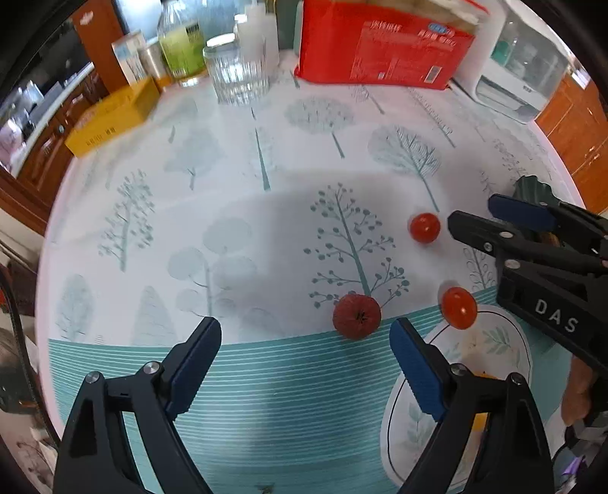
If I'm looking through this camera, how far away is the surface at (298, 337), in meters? 0.169
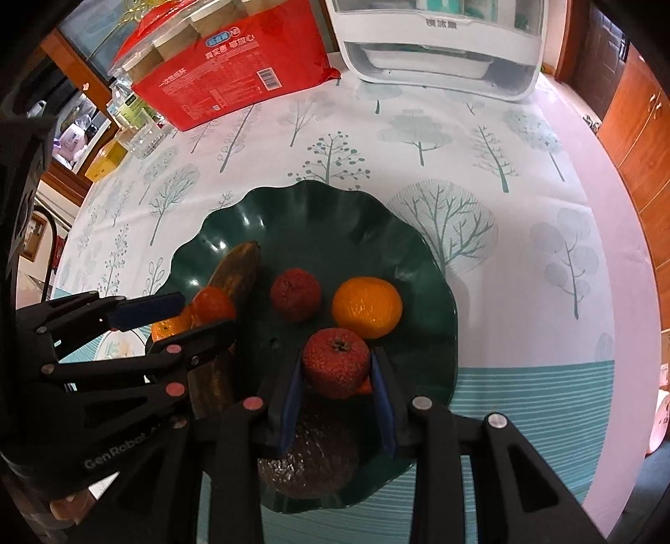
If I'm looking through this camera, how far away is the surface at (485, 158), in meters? 0.188
